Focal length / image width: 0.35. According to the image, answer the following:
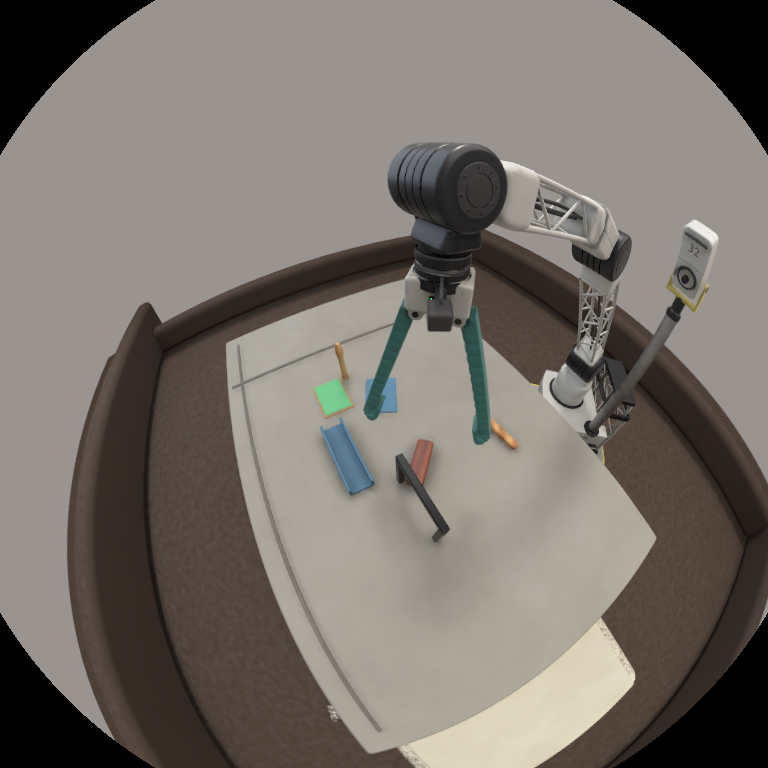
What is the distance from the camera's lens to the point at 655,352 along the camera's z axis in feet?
1.908

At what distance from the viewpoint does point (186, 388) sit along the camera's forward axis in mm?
2062

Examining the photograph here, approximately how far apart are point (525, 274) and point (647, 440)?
213.2 centimetres

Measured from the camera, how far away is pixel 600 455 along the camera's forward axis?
44.74 inches

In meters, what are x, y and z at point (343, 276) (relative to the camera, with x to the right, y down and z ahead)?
(-0.487, -1.294, 3.045)

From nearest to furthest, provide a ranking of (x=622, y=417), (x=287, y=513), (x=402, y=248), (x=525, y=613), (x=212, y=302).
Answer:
1. (x=525, y=613)
2. (x=287, y=513)
3. (x=622, y=417)
4. (x=212, y=302)
5. (x=402, y=248)

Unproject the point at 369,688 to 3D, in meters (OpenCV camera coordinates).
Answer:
(-0.032, 0.676, 0.318)

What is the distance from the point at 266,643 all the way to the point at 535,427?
163.6 centimetres

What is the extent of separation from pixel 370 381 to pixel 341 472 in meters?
0.340

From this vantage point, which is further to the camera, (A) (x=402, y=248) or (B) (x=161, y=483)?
(A) (x=402, y=248)

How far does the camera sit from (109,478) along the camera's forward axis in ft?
3.312

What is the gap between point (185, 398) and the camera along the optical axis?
6.500 feet

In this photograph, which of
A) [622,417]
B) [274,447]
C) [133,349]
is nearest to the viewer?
[274,447]

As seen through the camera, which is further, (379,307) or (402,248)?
(402,248)

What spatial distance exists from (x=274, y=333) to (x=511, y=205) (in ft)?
3.637

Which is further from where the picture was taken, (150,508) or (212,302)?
(212,302)

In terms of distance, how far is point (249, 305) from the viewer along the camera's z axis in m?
2.695

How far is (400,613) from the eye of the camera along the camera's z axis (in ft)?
1.478

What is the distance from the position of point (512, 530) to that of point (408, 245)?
10.919 ft

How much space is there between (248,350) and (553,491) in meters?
1.238

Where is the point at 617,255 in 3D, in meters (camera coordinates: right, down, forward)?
(0.486, -0.268, 0.365)

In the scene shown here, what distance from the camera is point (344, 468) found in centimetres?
69.7

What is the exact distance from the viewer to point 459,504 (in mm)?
618
